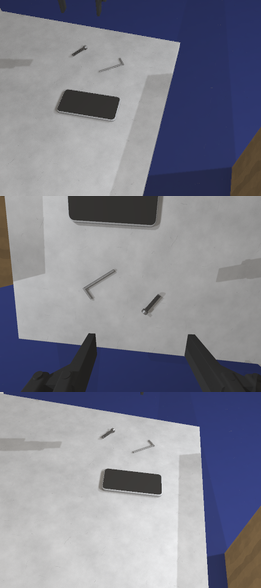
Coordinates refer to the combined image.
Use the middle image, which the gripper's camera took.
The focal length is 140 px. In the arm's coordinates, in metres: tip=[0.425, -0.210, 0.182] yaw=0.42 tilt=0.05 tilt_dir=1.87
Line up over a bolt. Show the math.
Bolt: at (150, 304)
Where the gripper would land: (134, 296)
Gap right in the image ≈ 0.030 m
Gap up in the image ≈ -0.013 m
Image right, in the arm's axes = (cos(yaw), sin(yaw)) = (cos(0.42), sin(0.42)) = (0.913, 0.408)
Image up, in the arm's axes = (-sin(yaw), cos(yaw)) = (-0.408, 0.913)
Move = gap right * image right + gap up * image up = 0.030 * (0.913, 0.408) + (-0.013) * (-0.408, 0.913) = (0.033, 0.000) m
New position = tip + move = (0.425, -0.210) + (0.033, 0.000) = (0.458, -0.210) m
Length of the move = sqrt(0.033^2 + 0.000^2) = 0.033 m
Already lined up (within 0.02 m)? 0.033 >= 0.02, so no
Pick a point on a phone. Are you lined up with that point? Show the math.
Phone: at (114, 210)
Where the gripper would land: (134, 296)
Gap right in the image ≈ -0.035 m
Gap up in the image ≈ 0.143 m
Image right, in the arm's axes = (cos(yaw), sin(yaw)) = (cos(0.42), sin(0.42)) = (0.913, 0.408)
Image up, in the arm's axes = (-sin(yaw), cos(yaw)) = (-0.408, 0.913)
Move = gap right * image right + gap up * image up = -0.035 * (0.913, 0.408) + 0.143 * (-0.408, 0.913) = (-0.090, 0.116) m
New position = tip + move = (0.425, -0.210) + (-0.090, 0.116) = (0.335, -0.094) m
Length of the move = sqrt((-0.090)^2 + 0.116^2) = 0.147 m
Lined up (within 0.02 m)? 0.147 >= 0.02, so no
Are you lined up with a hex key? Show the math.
Hex key: at (95, 282)
Where the gripper would land: (134, 296)
Gap right in the image ≈ -0.071 m
Gap up in the image ≈ 0.027 m
Image right, in the arm's axes = (cos(yaw), sin(yaw)) = (cos(0.42), sin(0.42)) = (0.913, 0.408)
Image up, in the arm's axes = (-sin(yaw), cos(yaw)) = (-0.408, 0.913)
Move = gap right * image right + gap up * image up = -0.071 * (0.913, 0.408) + 0.027 * (-0.408, 0.913) = (-0.076, -0.004) m
New position = tip + move = (0.425, -0.210) + (-0.076, -0.004) = (0.349, -0.214) m
Length of the move = sqrt((-0.076)^2 + (-0.004)^2) = 0.076 m
Lined up (within 0.02 m)? 0.076 >= 0.02, so no
